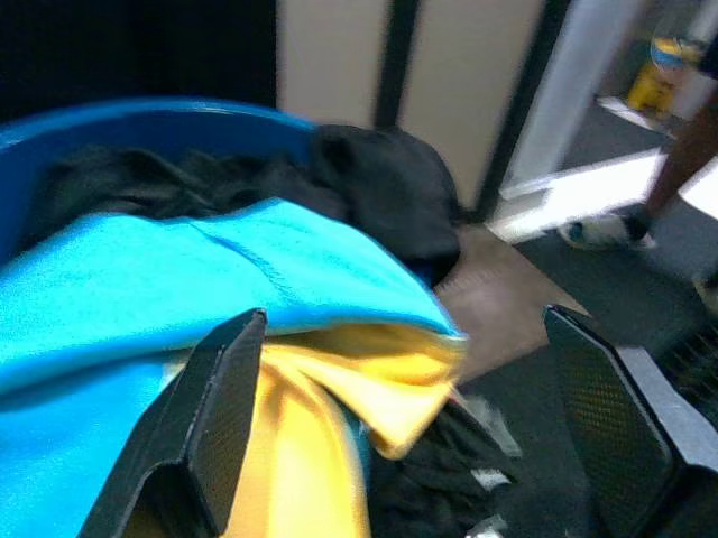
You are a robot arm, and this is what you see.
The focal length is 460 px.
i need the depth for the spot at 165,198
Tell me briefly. In camera coordinates, the spot at 165,198 has a depth of 35 centimetres.
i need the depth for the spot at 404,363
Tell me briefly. In camera coordinates, the spot at 404,363 has a depth of 18 centimetres.
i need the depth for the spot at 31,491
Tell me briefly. In camera coordinates, the spot at 31,491 has a depth of 11 centimetres.
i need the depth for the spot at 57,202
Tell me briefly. In camera coordinates, the spot at 57,202 has a depth of 31 centimetres.
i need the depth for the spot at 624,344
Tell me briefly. In camera coordinates, the spot at 624,344 has a depth of 9 centimetres.
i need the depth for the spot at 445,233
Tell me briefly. In camera coordinates, the spot at 445,233 has a depth of 28 centimetres.
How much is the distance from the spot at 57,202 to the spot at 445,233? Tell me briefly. The distance separating the spot at 57,202 and the spot at 445,233 is roughly 26 centimetres.
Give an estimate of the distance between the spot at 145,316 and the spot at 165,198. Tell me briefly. The spot at 145,316 and the spot at 165,198 are 24 centimetres apart.
